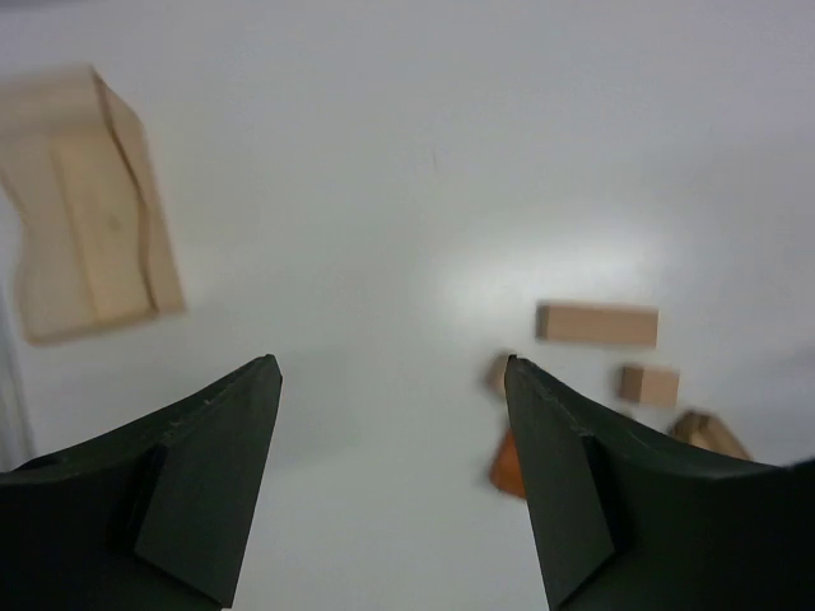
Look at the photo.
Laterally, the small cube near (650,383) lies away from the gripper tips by 182 mm right.
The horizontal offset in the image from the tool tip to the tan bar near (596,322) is 149 mm right.
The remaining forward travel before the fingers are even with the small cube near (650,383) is 107 mm.
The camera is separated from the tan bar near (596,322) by 381 mm.
